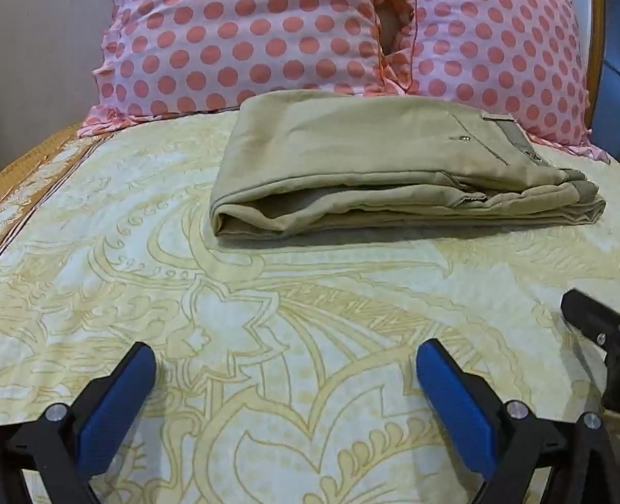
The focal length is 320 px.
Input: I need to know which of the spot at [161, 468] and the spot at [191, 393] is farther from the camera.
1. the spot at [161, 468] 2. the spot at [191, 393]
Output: 2.
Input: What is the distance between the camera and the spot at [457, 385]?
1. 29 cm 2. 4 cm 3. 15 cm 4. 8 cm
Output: 4.
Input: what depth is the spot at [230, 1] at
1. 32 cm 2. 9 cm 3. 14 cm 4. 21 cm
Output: 1.
